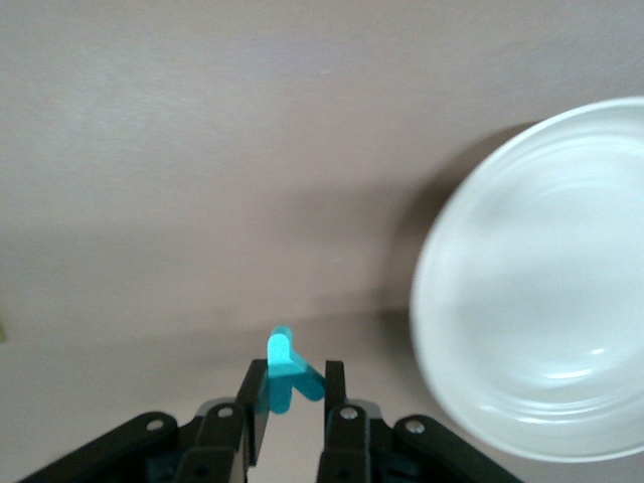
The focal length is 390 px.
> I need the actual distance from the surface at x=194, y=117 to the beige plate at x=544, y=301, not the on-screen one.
~21.7 centimetres.
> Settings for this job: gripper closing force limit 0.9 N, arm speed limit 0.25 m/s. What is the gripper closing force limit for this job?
The gripper closing force limit is 0.9 N.
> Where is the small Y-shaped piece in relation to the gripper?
Between the gripper's fingers
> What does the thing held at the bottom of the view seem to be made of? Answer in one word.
Plastic
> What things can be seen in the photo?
A round white dish, a small blue Y-shaped piece, black gripper fingers and a bit of something yellow-green at the left edge are in view, all over a plain pale surface.
